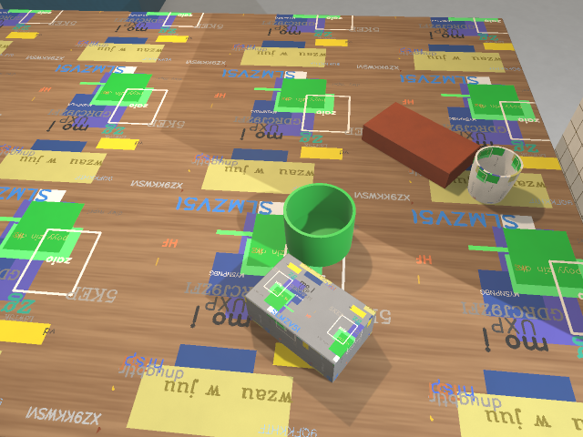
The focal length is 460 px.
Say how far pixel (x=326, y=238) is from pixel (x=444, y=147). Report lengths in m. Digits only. 0.220
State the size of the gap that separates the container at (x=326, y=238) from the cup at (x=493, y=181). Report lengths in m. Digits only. 0.153
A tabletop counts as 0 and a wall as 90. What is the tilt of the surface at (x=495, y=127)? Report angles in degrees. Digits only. 0
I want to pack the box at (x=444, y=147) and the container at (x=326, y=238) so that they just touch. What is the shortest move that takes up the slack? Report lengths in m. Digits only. 0.126
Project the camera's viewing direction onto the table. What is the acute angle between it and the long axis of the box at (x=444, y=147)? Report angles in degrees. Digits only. 42
